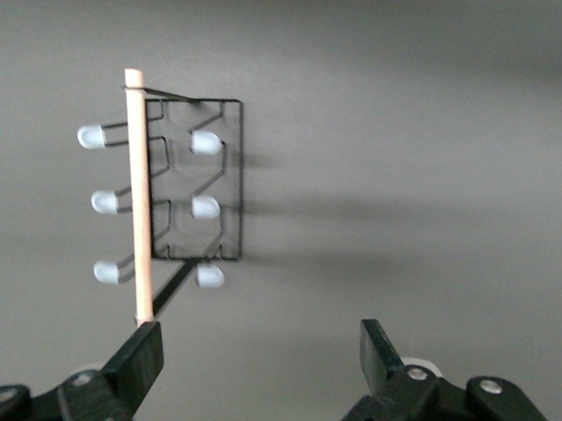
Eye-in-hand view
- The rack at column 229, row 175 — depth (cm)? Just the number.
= 48
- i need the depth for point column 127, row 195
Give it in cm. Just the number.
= 49
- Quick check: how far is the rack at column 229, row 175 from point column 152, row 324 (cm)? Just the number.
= 35
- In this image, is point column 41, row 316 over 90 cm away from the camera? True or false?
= false
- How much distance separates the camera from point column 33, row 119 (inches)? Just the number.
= 18
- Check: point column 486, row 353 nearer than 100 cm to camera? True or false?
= true
